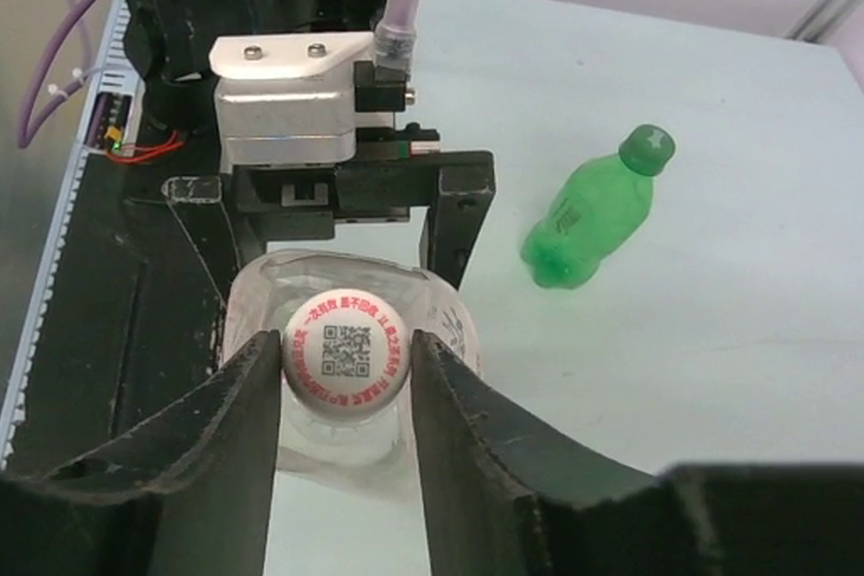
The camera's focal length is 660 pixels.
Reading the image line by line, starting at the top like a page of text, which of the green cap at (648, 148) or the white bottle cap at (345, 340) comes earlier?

the green cap

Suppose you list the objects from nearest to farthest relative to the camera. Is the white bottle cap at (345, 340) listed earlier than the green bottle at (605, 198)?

yes

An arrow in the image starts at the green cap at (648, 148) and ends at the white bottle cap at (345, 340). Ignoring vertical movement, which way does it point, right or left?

left

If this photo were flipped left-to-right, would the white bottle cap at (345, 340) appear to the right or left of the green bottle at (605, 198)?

right

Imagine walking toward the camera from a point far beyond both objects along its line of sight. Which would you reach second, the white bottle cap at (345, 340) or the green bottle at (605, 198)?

the white bottle cap

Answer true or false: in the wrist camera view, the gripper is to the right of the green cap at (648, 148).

false

